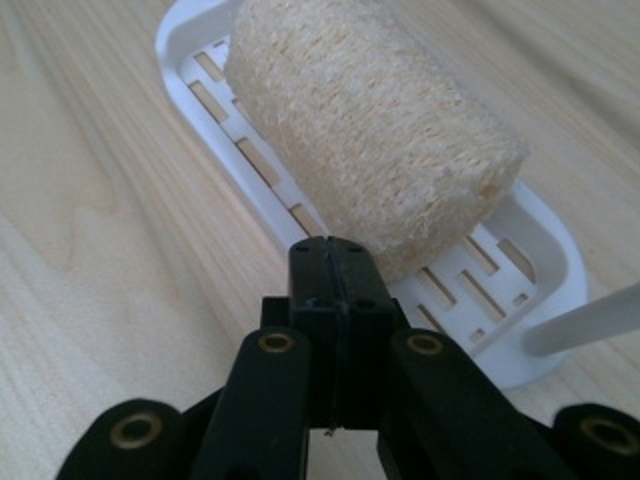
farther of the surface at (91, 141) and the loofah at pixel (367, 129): surface at (91, 141)
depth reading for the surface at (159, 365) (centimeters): 12.0
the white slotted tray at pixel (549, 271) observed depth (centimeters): 13.1
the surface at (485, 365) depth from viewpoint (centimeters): 11.2
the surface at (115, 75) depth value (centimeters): 15.8
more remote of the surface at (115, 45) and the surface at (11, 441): surface at (115, 45)
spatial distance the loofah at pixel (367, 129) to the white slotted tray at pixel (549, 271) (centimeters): 6.8
